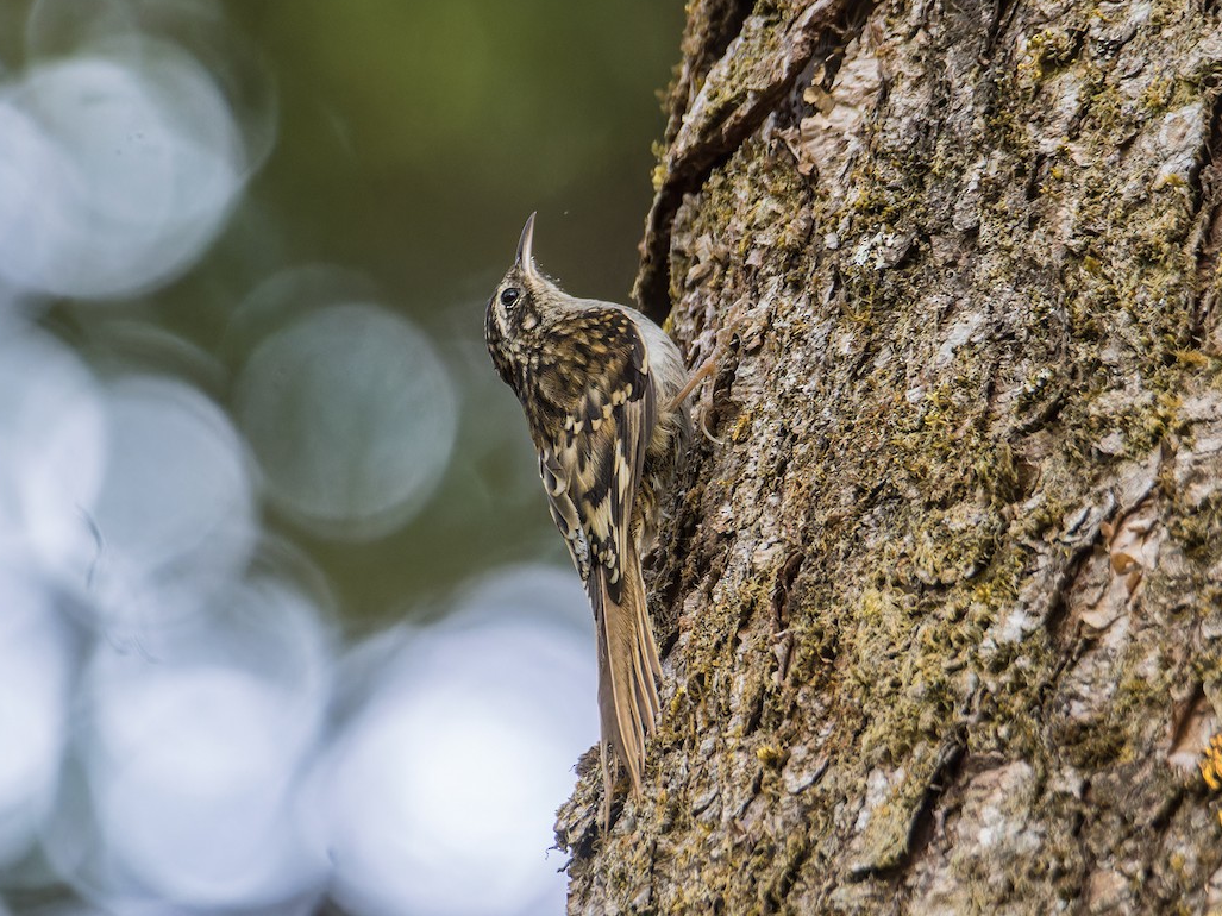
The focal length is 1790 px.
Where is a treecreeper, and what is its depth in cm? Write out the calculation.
Pixel: (599, 470)
Endpoints: (534, 213), (637, 795)
Apparent size = sqrt((637 - 534)^2 + (795 - 213)^2) = 591 px
Real size: about 11.8 cm
Distance from the camera = focal length * real size / apparent size = 1790 * 11.8 / 591 = 35.7 cm
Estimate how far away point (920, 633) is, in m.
0.24
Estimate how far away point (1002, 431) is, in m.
0.25
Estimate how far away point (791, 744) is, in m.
0.25
